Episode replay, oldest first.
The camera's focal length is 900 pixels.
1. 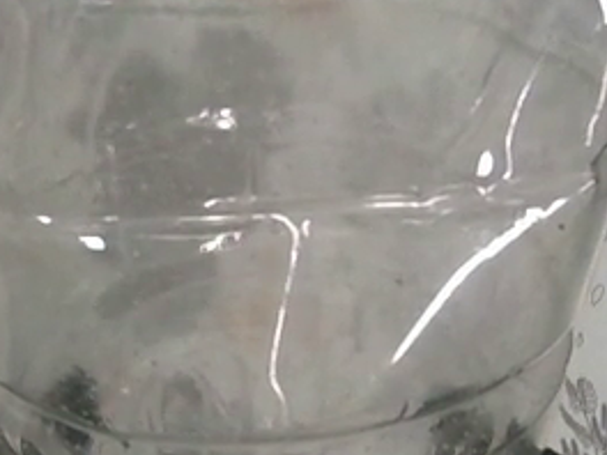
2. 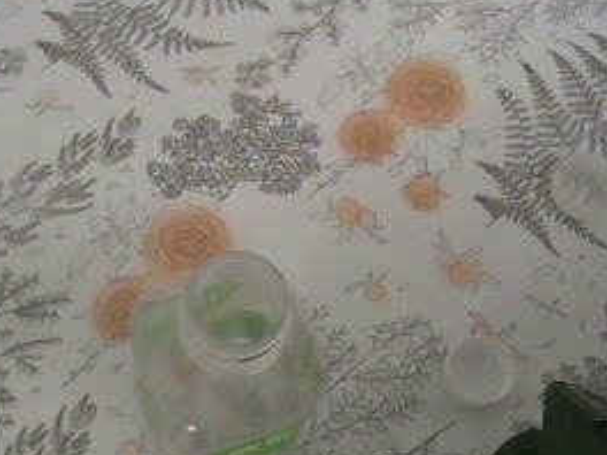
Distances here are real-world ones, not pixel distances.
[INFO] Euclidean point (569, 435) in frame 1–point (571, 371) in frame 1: 0.02 meters
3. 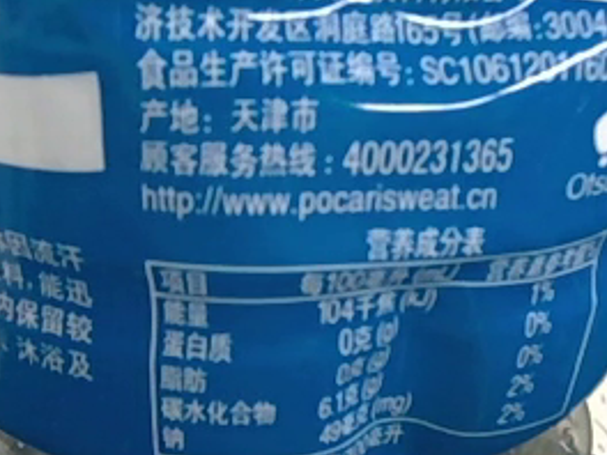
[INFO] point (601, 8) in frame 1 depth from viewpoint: 0.36 meters
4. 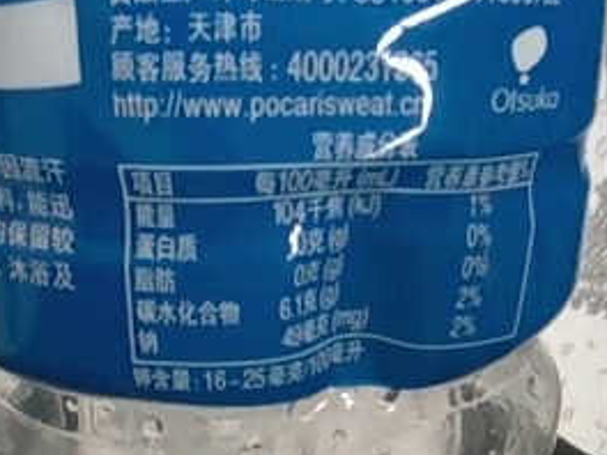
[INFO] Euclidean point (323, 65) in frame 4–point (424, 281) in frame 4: 0.02 meters
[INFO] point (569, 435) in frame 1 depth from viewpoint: 0.32 meters
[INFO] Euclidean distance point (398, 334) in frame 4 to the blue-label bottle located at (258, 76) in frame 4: 0.02 meters
